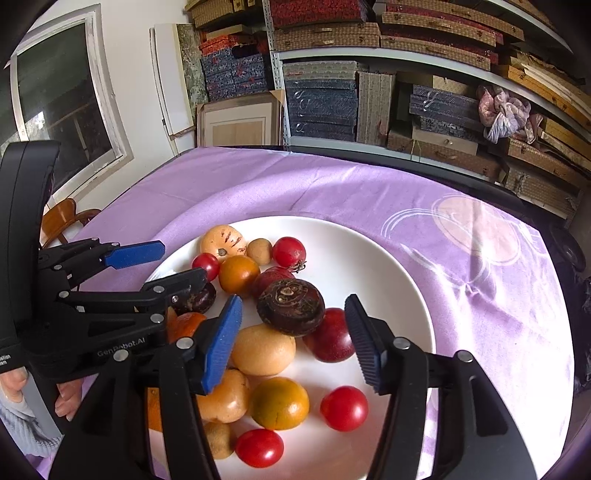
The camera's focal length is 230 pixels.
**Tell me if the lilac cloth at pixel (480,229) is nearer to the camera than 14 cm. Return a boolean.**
false

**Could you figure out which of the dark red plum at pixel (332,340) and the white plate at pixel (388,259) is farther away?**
the white plate

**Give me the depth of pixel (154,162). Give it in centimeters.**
119.7 cm

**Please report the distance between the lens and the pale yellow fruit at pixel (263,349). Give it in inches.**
5.1 in

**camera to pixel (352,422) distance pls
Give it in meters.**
0.098 m

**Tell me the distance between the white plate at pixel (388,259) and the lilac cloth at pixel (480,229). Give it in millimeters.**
199 mm

